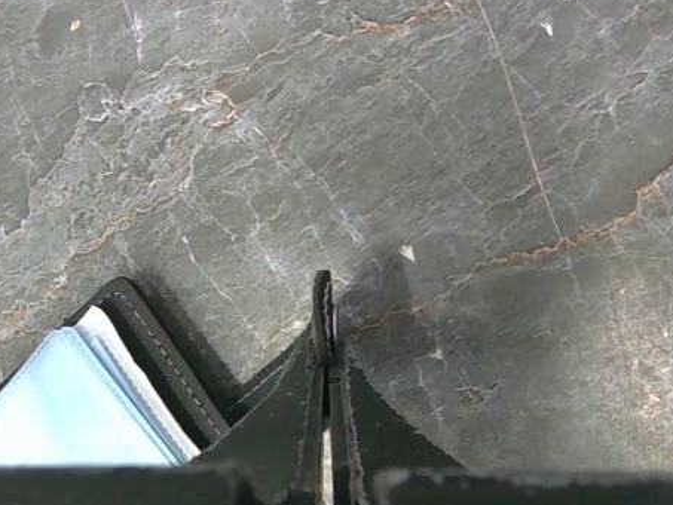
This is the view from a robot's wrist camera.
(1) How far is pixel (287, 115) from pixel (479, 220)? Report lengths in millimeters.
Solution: around 53 mm
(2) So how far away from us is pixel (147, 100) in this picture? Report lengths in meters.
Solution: around 0.168 m
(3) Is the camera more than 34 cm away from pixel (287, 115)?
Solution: no
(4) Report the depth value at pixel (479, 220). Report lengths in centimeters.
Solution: around 14.4 cm
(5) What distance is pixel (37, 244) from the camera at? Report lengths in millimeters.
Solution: around 178 mm
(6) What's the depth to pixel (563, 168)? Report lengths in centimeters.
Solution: around 13.9 cm
